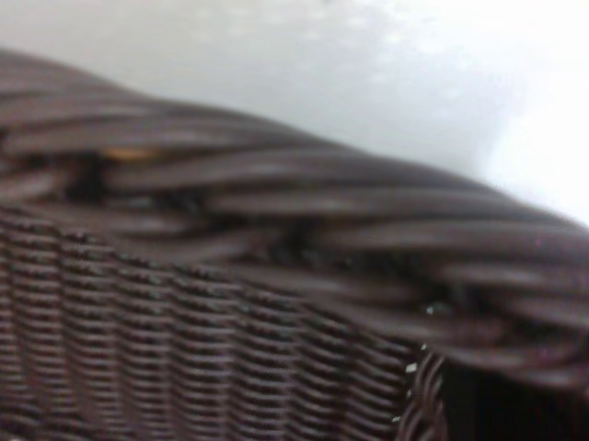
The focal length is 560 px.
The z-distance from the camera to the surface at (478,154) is 6.3 inches.
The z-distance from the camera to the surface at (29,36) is 7.0 inches.
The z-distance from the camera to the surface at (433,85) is 6.1 inches.
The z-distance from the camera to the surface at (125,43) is 6.8 inches.
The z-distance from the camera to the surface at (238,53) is 6.5 inches.
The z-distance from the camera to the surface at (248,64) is 6.5 inches.
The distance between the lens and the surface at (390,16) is 6.0 inches.
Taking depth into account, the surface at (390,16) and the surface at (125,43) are 3.1 inches apart.
